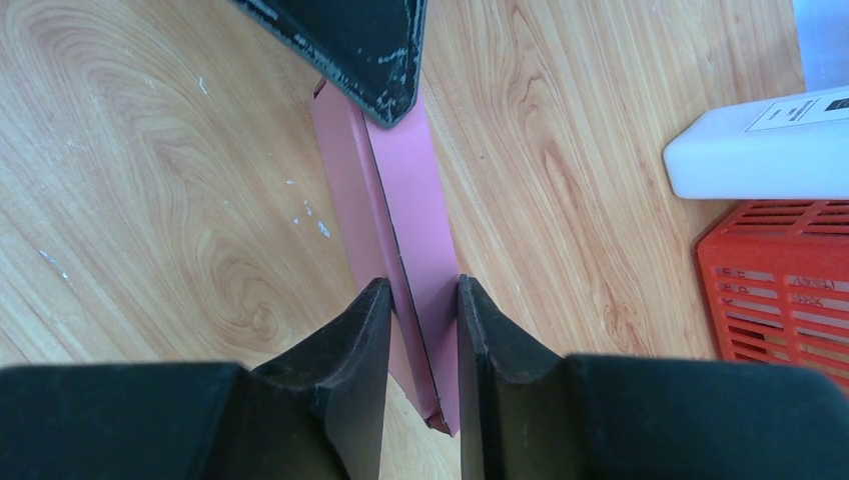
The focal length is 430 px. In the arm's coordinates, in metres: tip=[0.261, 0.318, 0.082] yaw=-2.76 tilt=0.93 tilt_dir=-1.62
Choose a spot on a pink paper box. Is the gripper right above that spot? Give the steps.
Pink paper box: pixel (381, 167)
Spot straight below the gripper: (403, 289)
Gap right in the picture ≈ -0.013 m
Gap up in the picture ≈ 0.041 m
Picture right, in the arm's axes = (cos(yaw), sin(yaw)) = (cos(-2.76), sin(-2.76)) = (-0.928, -0.372)
Picture up, in the arm's axes = (-sin(yaw), cos(yaw)) = (0.372, -0.928)
Move = gap right * picture right + gap up * picture up = -0.013 * (-0.928, -0.372) + 0.041 * (0.372, -0.928) = (0.027, -0.033) m
Target = tip + move = (0.261, 0.318) + (0.027, -0.033) = (0.288, 0.285) m
Distance to move = sqrt(0.027^2 + (-0.033)^2) = 0.043 m
Lined up (within 0.02 m)? 0.043 >= 0.02, so no
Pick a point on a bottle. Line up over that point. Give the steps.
Bottle: pixel (762, 149)
Spot straight below the gripper: (403, 289)
Gap right in the picture ≈ 0.255 m
Gap up in the picture ≈ 0.065 m
Picture right, in the arm's axes = (cos(yaw), sin(yaw)) = (cos(-2.76), sin(-2.76)) = (-0.928, -0.372)
Picture up, in the arm's axes = (-sin(yaw), cos(yaw)) = (0.372, -0.928)
Move = gap right * picture right + gap up * picture up = 0.255 * (-0.928, -0.372) + 0.065 * (0.372, -0.928) = (-0.212, -0.155) m
Target = tip + move = (0.261, 0.318) + (-0.212, -0.155) = (0.049, 0.163) m
Distance to move = sqrt((-0.212)^2 + (-0.155)^2) = 0.263 m
Lined up already (within 0.02 m)? 0.263 >= 0.02, so no
